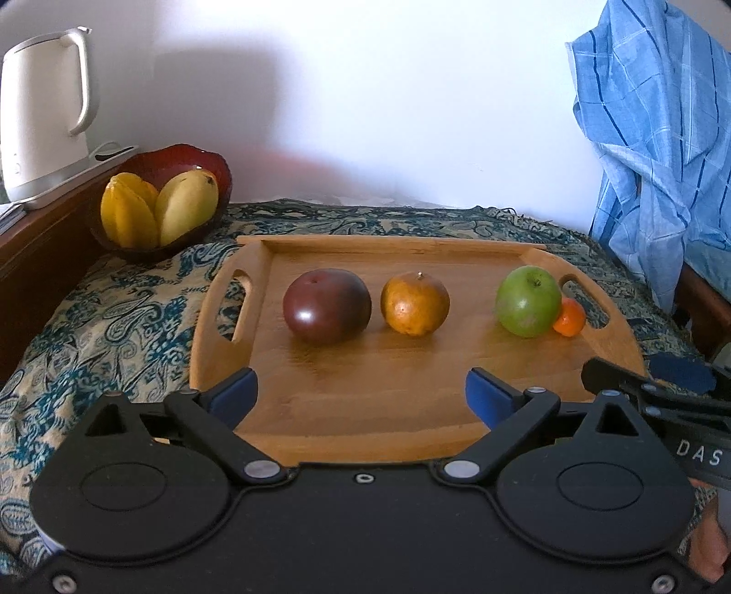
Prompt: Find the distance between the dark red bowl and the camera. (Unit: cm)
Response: 45.3

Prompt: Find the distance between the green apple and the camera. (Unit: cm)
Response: 24.8

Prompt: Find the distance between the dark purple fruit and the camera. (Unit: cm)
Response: 23.4

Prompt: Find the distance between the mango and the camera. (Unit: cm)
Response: 36.2

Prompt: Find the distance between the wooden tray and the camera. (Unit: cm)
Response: 21.7

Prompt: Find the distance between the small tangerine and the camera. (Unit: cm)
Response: 26.4

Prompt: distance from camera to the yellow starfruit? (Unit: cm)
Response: 32.3

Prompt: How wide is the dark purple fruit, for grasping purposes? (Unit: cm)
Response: 6.5

